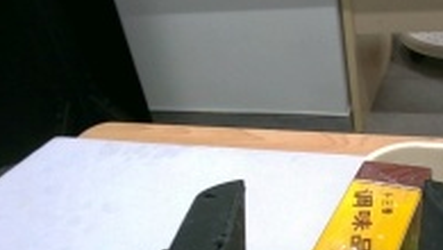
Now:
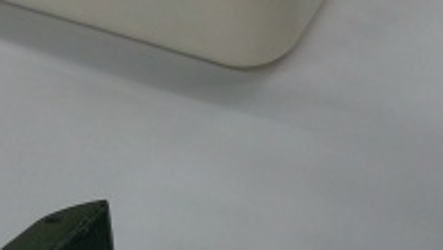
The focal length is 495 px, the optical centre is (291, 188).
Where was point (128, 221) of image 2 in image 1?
out of view
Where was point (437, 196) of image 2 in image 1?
out of view
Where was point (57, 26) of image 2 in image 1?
out of view
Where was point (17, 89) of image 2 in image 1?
out of view
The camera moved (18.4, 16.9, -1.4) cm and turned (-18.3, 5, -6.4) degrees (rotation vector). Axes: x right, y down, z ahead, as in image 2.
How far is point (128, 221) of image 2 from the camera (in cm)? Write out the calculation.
Match in image 1: out of view, so can't triangulate
Estimated depth ≈ 15.7 cm
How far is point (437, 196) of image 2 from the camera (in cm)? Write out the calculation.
Match in image 1: out of view, so can't triangulate
Estimated depth ≈ 16.1 cm
